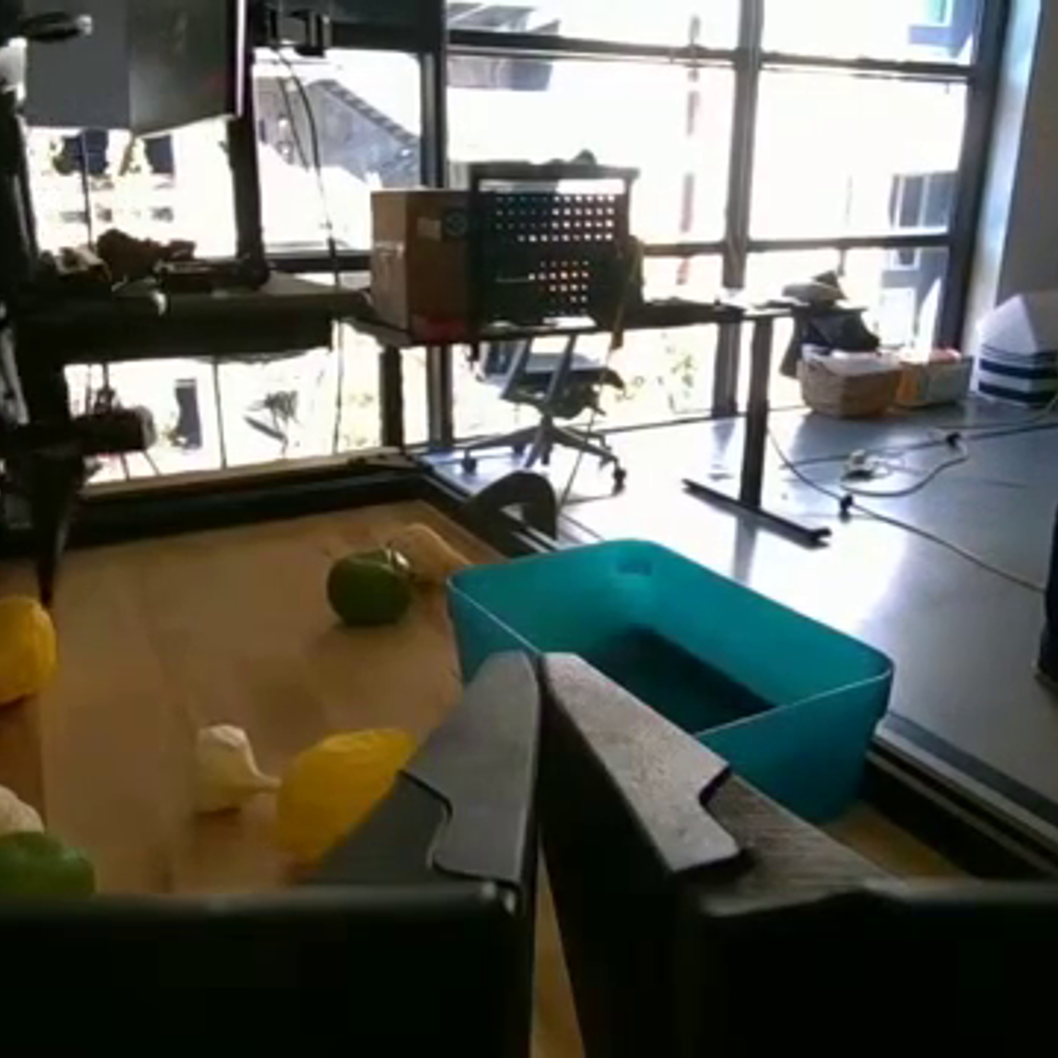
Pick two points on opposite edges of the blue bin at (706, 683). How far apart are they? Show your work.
True span ≈ 20.2 cm
Edge pixels: (467, 571), (871, 739)
Span in pixels = √((871 - 467)² + (739 - 571)²) = 438 px
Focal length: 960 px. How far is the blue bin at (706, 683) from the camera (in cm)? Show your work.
Distance from the camera = focal length · true span / span in pixels = 960 · 20.2 / 438 = 44.3 cm
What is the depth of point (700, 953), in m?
0.057
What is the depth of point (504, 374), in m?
3.679
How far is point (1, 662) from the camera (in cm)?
47.9
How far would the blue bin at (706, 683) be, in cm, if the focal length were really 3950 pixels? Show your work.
Distance from the camera = focal length · true span / span in pixels = 3950 · 20.2 / 438 = 182.2 cm
